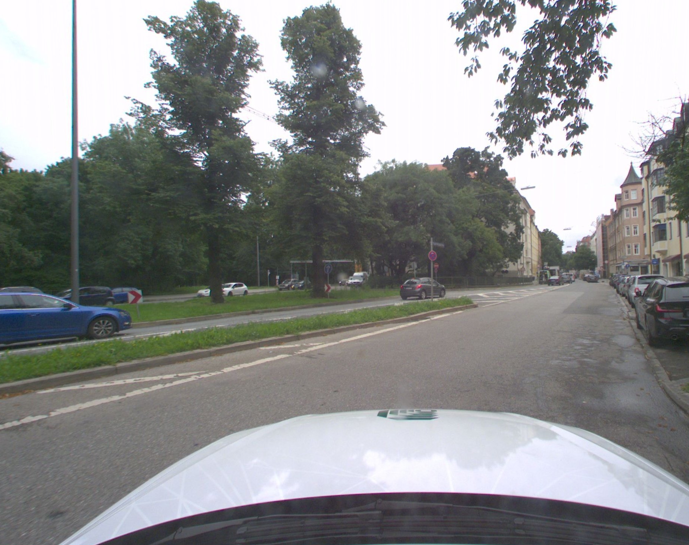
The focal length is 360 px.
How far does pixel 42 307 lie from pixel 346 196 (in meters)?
16.6

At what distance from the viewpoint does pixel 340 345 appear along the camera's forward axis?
8057 mm

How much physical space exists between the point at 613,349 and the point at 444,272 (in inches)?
1605

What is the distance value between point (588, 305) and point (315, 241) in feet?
58.3

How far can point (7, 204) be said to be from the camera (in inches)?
1487

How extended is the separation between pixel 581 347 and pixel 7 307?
1435 cm

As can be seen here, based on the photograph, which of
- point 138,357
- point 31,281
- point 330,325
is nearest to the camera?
point 138,357

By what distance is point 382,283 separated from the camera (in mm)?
43370

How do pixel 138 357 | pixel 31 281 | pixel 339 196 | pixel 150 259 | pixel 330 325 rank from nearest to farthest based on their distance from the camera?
pixel 138 357
pixel 330 325
pixel 339 196
pixel 31 281
pixel 150 259

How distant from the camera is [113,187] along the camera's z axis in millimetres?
21985

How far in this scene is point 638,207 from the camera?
57940 millimetres

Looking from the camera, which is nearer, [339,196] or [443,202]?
[339,196]

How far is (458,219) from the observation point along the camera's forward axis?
146 ft

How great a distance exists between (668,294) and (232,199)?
73.4ft

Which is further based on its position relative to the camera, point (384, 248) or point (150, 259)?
point (150, 259)

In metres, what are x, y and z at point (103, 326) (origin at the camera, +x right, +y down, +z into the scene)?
(-6.69, 1.51, 11.60)

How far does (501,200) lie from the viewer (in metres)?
52.4

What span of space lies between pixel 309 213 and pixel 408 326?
15.6 metres

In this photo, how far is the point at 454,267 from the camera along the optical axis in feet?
157

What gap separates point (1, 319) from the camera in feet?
33.4

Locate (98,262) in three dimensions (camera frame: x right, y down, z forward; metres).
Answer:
(-23.90, -0.97, 40.73)

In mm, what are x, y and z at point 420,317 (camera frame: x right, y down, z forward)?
(2801, 1593, 12802)

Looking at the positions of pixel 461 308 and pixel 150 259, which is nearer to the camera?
pixel 461 308
